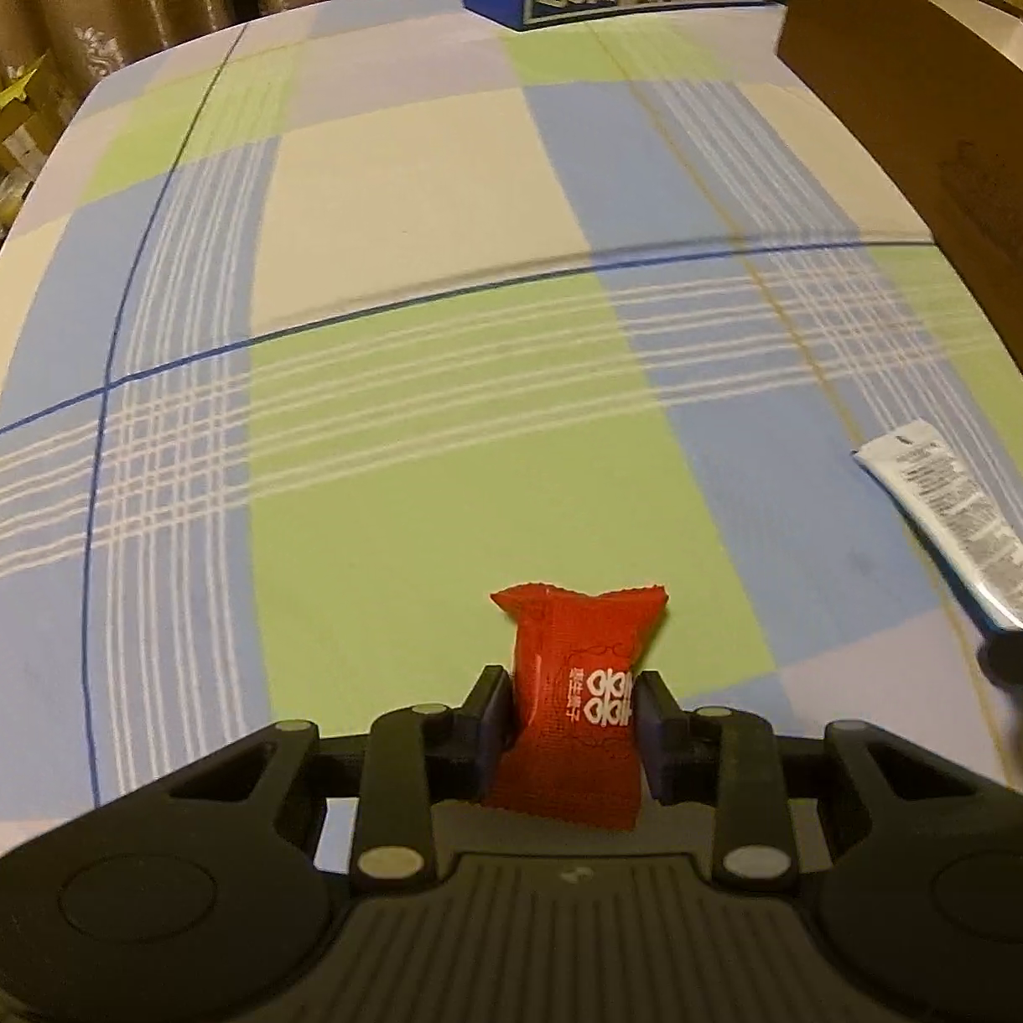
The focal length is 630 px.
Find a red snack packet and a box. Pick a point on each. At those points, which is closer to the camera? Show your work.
Red snack packet: pixel (573, 766), depth ≈ 14.3 cm
Box: pixel (942, 77), depth ≈ 22.4 cm
Comparison: 14.3 < 22.4
Answer: red snack packet
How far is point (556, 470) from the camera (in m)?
0.205
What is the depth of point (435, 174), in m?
0.268
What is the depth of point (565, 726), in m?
0.143
